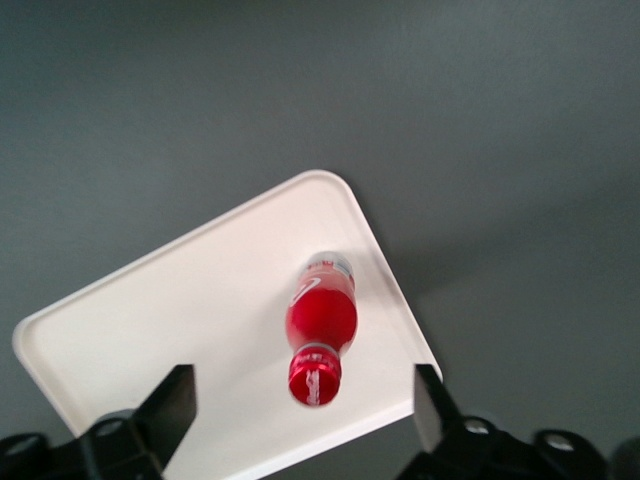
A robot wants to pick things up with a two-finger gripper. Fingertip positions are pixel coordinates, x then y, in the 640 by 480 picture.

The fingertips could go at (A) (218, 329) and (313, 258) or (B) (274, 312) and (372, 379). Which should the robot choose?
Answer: B

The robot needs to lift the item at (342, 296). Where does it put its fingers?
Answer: [[274, 340], [358, 342]]

